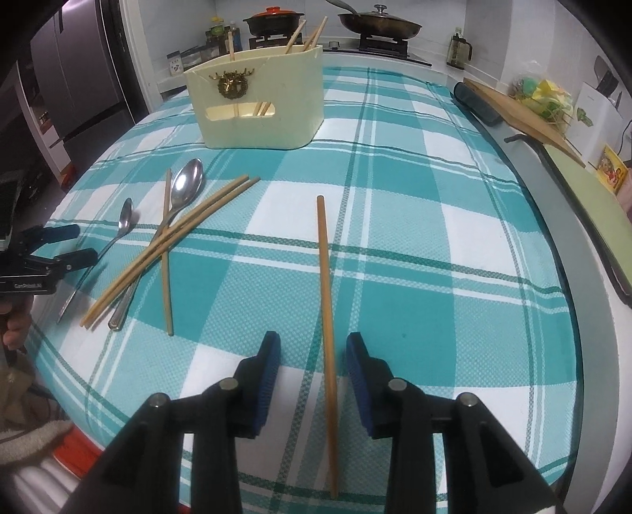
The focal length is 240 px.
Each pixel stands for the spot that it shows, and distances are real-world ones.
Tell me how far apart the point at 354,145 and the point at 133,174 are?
337mm

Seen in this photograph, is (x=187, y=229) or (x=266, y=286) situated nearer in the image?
(x=266, y=286)

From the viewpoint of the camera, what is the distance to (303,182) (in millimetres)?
235

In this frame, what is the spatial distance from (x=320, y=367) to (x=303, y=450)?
0.054m

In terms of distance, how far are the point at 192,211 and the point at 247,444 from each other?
0.202 meters

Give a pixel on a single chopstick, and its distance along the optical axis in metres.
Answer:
(325, 277), 0.173 metres

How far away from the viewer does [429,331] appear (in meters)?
0.149

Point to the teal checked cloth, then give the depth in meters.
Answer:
(415, 237), 0.191 meters

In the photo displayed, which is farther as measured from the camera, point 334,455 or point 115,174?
point 115,174

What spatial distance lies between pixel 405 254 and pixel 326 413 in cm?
13.1

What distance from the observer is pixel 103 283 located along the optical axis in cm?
17.9

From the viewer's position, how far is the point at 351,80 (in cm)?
46.5

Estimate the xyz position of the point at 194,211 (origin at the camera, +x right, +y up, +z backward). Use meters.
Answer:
(-0.114, 0.060, -0.211)

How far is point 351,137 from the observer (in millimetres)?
285

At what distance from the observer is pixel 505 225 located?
19.9 centimetres

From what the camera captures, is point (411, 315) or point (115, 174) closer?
point (411, 315)

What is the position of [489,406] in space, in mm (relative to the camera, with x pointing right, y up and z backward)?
(122, -91, -114)

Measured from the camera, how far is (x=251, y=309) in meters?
0.164

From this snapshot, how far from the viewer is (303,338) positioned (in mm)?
152
